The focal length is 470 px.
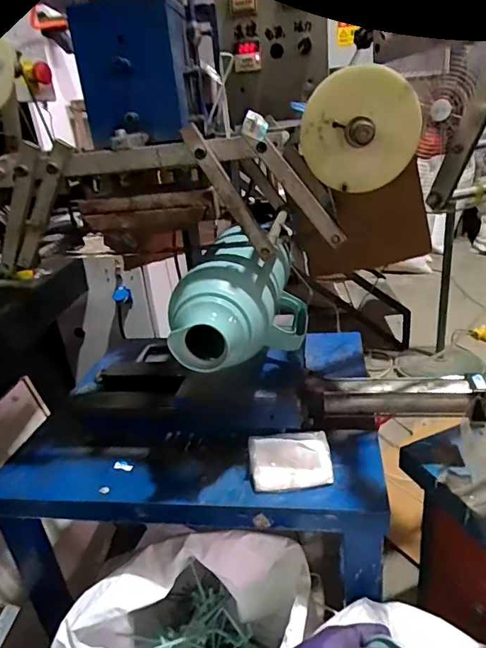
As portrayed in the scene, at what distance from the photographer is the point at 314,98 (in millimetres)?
545

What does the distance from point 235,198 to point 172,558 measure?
599mm

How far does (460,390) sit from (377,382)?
0.130m

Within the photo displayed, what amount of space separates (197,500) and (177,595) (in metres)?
0.568

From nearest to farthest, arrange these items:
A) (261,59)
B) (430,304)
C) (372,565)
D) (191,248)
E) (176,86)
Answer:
(176,86) < (372,565) < (261,59) < (191,248) < (430,304)

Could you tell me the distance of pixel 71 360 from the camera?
4.982 ft

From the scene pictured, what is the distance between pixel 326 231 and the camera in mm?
553

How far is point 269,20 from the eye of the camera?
81.0cm

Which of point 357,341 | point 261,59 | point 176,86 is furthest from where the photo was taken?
point 357,341

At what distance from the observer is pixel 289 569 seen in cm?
83.4

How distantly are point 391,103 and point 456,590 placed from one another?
0.838m

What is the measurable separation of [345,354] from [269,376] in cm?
30.7

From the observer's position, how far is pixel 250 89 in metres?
0.852

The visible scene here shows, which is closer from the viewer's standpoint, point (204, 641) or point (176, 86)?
point (176, 86)

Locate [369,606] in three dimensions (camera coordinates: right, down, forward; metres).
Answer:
(0.191, 0.424, 0.686)

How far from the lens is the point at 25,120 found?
0.750 meters

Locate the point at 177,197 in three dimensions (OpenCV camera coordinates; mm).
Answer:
(-87, -169, 630)

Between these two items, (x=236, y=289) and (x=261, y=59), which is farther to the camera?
(x=261, y=59)

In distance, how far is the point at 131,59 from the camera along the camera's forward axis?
0.560 metres

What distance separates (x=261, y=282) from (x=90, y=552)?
3.664ft

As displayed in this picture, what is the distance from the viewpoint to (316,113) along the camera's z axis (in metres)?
0.549

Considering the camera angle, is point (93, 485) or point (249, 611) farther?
point (249, 611)

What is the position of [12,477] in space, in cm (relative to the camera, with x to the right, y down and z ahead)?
(-37.6, 25.1, 75.8)
